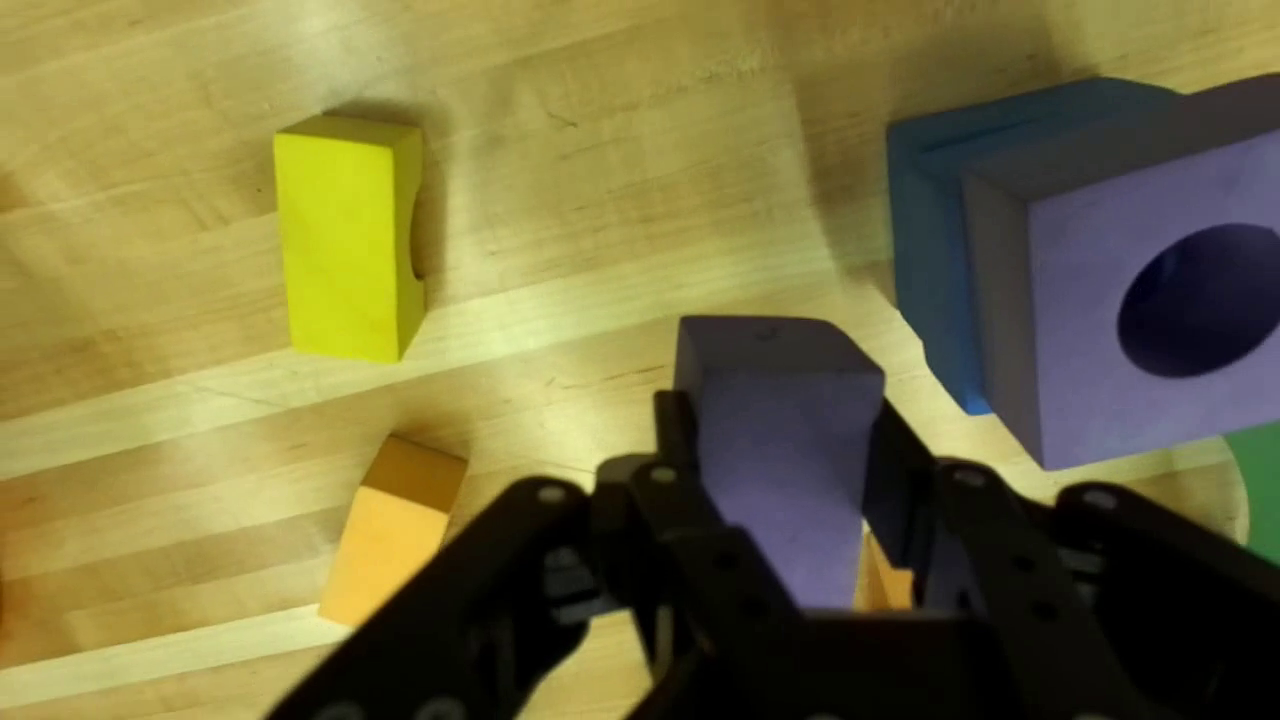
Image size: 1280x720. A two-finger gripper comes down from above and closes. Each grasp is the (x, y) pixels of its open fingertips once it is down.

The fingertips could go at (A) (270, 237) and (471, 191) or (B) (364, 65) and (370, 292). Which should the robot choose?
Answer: A

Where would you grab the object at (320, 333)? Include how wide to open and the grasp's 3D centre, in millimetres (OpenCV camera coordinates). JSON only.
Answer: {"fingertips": [[262, 229], [478, 227]], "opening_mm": 78, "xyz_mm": [-97, -47, 262]}

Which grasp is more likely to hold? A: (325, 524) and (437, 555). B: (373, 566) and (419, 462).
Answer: A

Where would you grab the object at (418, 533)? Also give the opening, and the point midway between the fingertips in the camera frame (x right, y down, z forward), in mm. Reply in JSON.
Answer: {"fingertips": [[320, 504], [469, 529]], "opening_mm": 65, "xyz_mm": [-108, 69, 324]}

